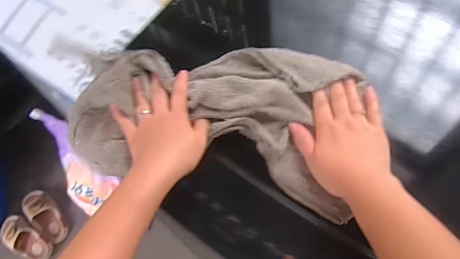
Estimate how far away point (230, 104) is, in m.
0.46
